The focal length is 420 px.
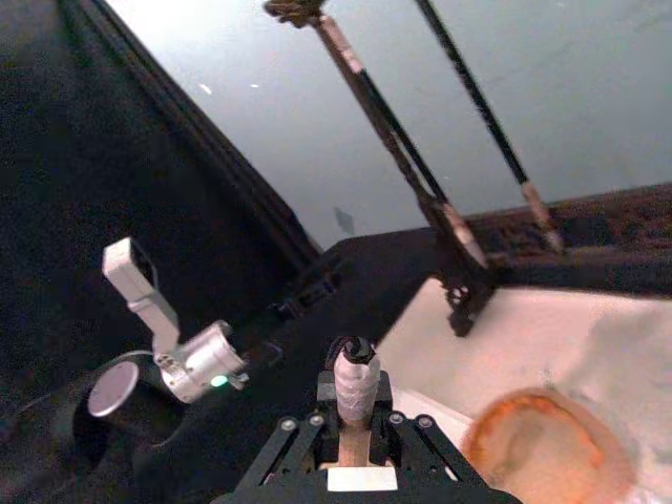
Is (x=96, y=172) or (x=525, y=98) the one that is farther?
(x=96, y=172)

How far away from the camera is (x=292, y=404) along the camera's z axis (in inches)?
20.78

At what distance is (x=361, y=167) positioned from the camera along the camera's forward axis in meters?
0.74

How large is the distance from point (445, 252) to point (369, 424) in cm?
29.6

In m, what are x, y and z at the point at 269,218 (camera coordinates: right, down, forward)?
(-0.163, -0.085, 1.050)

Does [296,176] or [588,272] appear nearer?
[588,272]

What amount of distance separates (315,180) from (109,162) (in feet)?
1.48

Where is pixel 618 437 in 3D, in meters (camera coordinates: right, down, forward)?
(0.178, 0.116, 0.256)

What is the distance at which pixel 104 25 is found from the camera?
911mm

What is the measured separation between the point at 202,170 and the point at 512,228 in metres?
0.81

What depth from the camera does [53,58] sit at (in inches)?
34.10

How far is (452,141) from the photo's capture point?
0.56 meters

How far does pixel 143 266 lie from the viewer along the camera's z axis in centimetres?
35.4

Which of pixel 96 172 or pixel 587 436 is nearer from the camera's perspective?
pixel 587 436

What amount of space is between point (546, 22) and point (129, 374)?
523 mm

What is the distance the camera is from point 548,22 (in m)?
0.38

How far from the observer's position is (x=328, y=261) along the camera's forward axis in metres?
0.92
